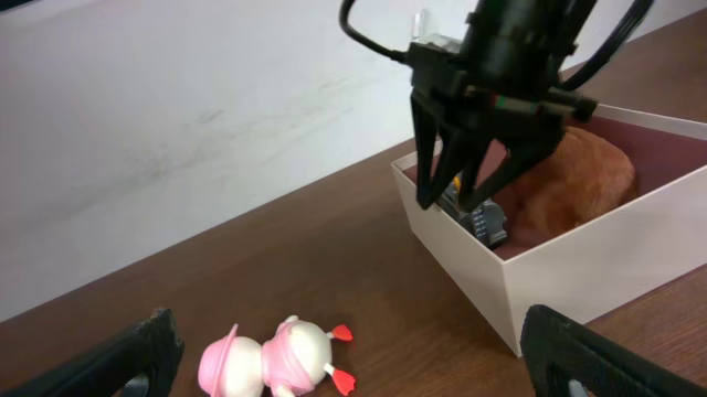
Query: Please tell me the depth of the surface at column 618, row 290 as seen from the camera. Tell me briefly.
Result: It's about 249mm away.
Query: Give me the depth of the surface at column 62, row 378. Tell me briefly.
Result: 60mm, roughly.
Query: Is the surface at column 542, row 50 nearer to the camera than the surface at column 649, row 308, or the other way round? Tell me briefly.
Result: The surface at column 542, row 50, I think.
Query: Give me the depth of the surface at column 566, row 103. Tell me briefly.
Result: 199mm or so.
Query: Could you check which is nearer to the camera, the surface at column 485, row 113 or the surface at column 0, row 122? Tell me briefly.
Result: That's the surface at column 485, row 113.
